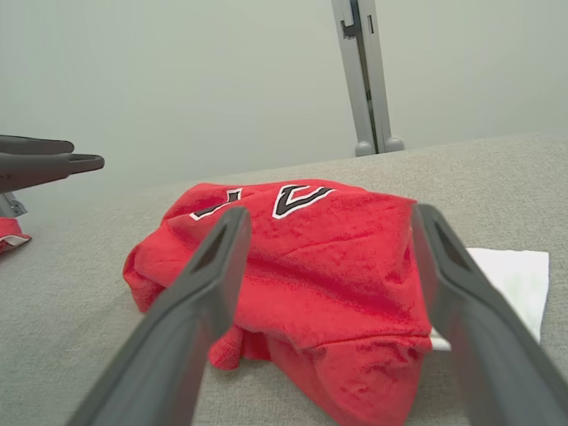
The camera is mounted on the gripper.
| larger camera distance pixel column 215, row 118 or the grey post @ column 357, row 54 | pixel column 215, row 118 |
| pixel column 33, row 111 distance from viewpoint | 102 cm |
| pixel column 338, row 356 range from camera | 21 cm |
| Euclidean distance the grey post @ column 357, row 54 to pixel column 483, row 339 | 84 cm |
| camera depth of pixel column 92, row 374 | 33 cm |
| camera-to-pixel column 269, row 401 distance | 27 cm |
| pixel column 483, row 339 z-depth | 7 cm |
